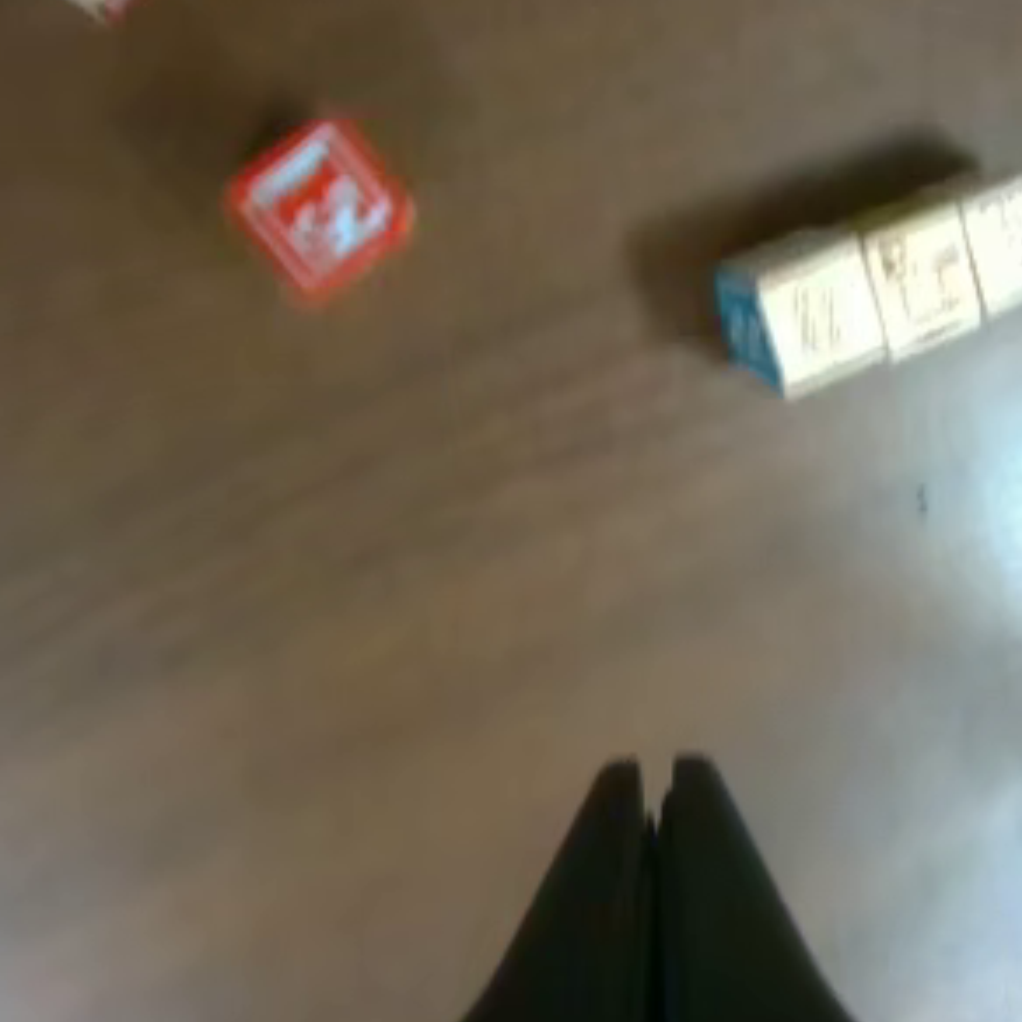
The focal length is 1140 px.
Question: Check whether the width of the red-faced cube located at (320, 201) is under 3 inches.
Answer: Yes.

